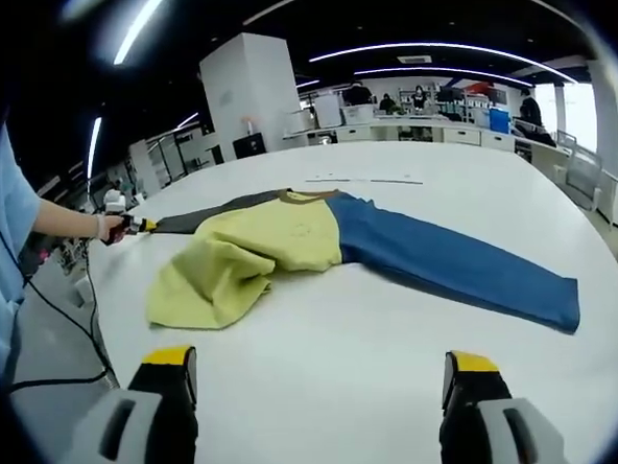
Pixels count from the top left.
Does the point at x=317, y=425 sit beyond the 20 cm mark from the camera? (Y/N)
N.

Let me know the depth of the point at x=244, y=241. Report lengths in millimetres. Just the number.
240

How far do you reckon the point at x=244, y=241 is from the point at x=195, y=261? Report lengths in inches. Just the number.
2.7

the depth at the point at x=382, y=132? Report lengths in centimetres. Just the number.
239.9

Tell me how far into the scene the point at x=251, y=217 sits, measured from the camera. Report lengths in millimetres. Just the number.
402

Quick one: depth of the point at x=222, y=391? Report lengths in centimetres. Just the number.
13.5

